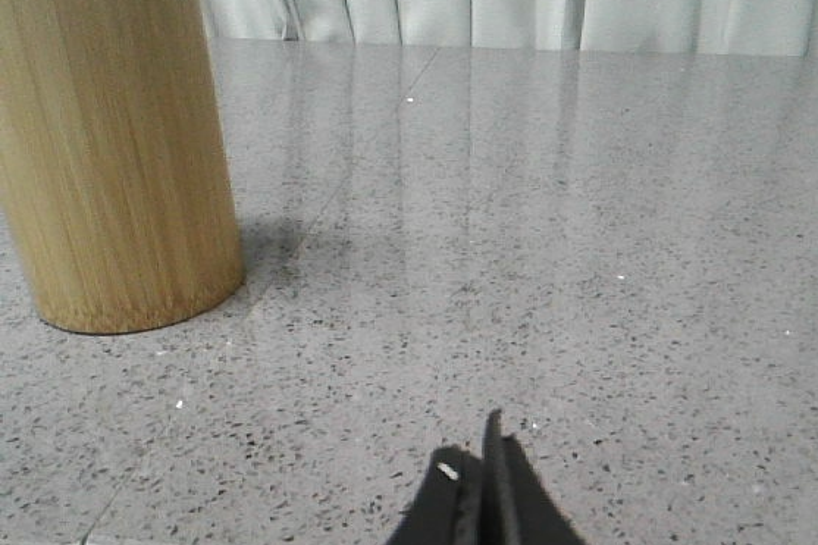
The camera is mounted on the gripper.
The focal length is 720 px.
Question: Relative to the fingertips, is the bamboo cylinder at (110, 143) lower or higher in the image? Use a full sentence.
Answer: In the image, the bamboo cylinder at (110, 143) appears higher than the fingertips.

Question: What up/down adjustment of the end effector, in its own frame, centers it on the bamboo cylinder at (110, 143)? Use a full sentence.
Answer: The TCP, moving up or down in the tool frame to center on the bamboo cylinder at (110, 143), needs to go 3.6 cm up.

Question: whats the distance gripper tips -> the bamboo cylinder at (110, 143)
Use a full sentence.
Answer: From the end effector fingertips to the bamboo cylinder at (110, 143) it is 19.0 cm.

